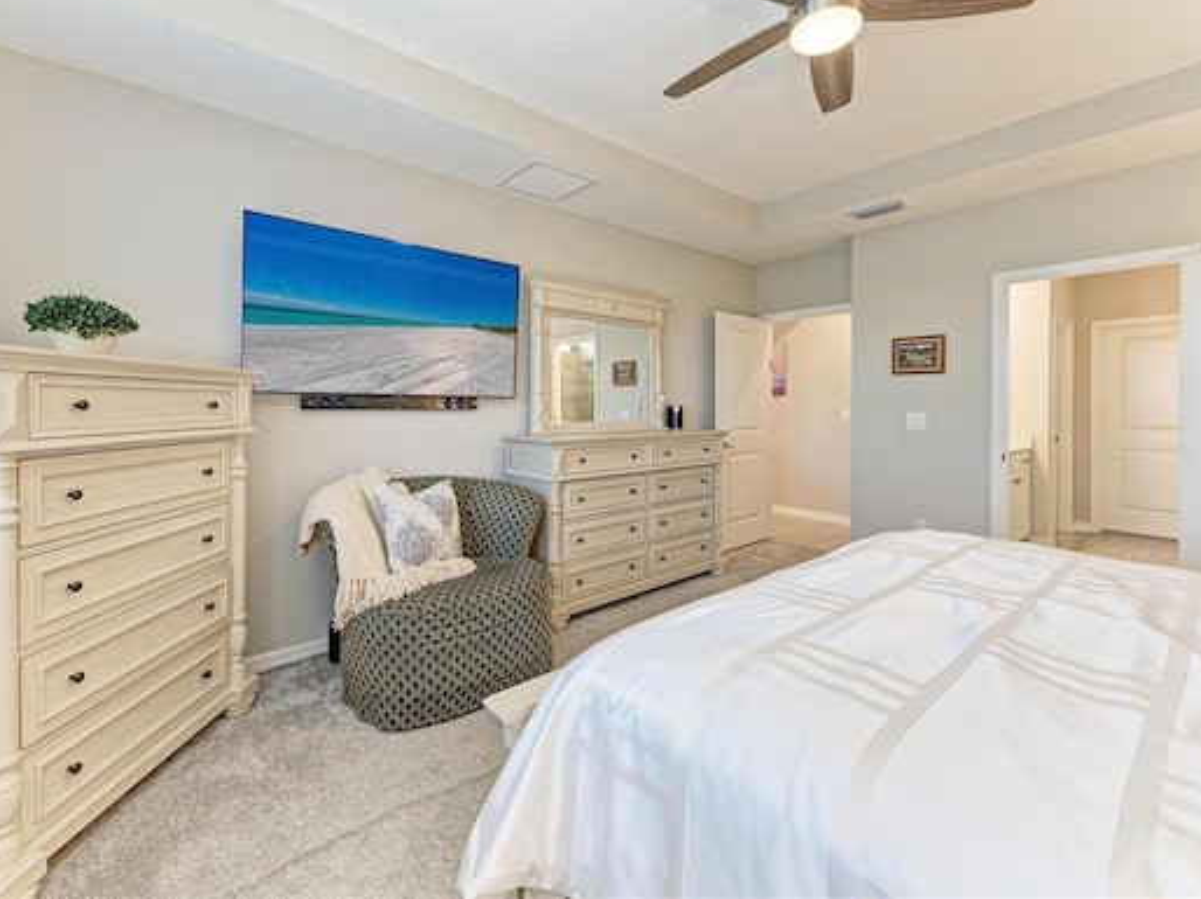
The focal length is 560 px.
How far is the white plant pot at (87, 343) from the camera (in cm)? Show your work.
Opposite edges: (48, 338), (117, 342)
Actual size ≈ 21.0 cm
Apparent size = √((117 − 48)² + (342 − 338)²) = 69 px
Depth = focal length × actual size ÷ apparent size = 560 × 21.0 ÷ 69 = 170.4 cm
